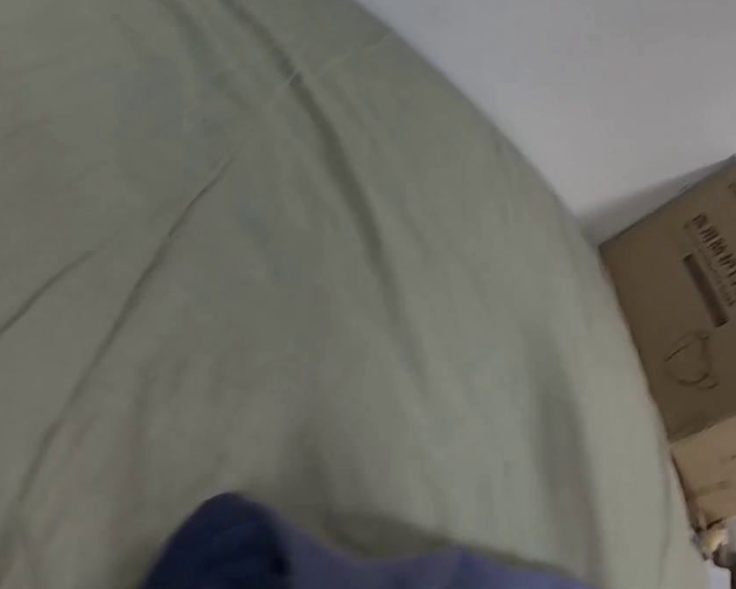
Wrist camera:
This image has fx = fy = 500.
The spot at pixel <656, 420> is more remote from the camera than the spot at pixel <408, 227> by four hundred seventy-nine millimetres.
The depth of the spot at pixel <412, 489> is two hundred twenty-seven millimetres.
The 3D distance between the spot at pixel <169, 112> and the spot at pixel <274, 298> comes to one hundred thirty millimetres.
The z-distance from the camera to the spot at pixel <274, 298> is two hundred twenty-nine millimetres.
